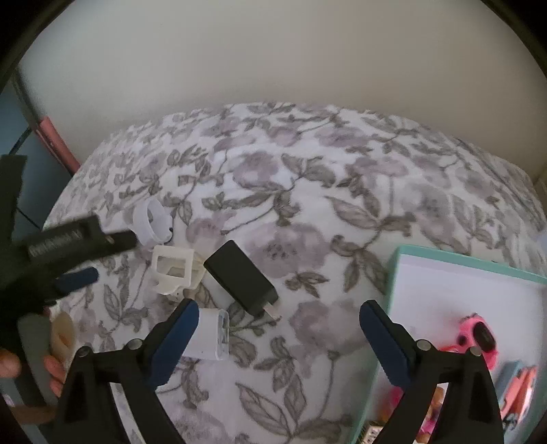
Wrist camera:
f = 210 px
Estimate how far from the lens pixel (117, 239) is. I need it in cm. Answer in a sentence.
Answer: The z-distance from the camera to pixel (117, 239) is 12.3 centimetres.
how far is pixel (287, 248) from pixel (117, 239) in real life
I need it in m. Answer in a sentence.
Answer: Measured in 3D, the distance from pixel (117, 239) to pixel (287, 248) is 0.145 metres.
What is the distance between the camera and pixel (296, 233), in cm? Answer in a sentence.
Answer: Seen from the camera, pixel (296, 233) lies at a depth of 19.6 centimetres.
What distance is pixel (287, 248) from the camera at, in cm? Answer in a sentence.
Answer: Relative to the camera, pixel (287, 248) sits at a depth of 19.1 centimetres.
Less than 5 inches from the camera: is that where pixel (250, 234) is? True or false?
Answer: false
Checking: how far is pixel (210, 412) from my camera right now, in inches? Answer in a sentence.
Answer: The camera sees pixel (210, 412) at a depth of 5.0 inches.
